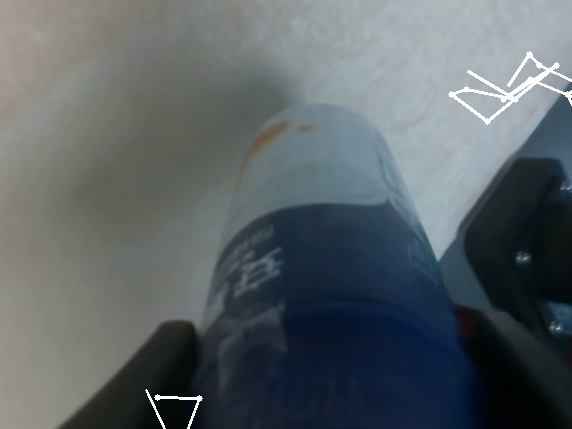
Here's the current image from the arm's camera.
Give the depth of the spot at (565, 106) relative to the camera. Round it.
About 53 centimetres.
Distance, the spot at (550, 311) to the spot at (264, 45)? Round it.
About 25 centimetres.
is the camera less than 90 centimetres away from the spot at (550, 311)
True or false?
True.
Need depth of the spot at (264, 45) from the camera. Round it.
About 35 centimetres.
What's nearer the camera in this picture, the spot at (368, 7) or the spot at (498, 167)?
The spot at (368, 7).
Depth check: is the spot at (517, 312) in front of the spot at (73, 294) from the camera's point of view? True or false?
False.
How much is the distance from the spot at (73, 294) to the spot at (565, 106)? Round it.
About 40 centimetres.
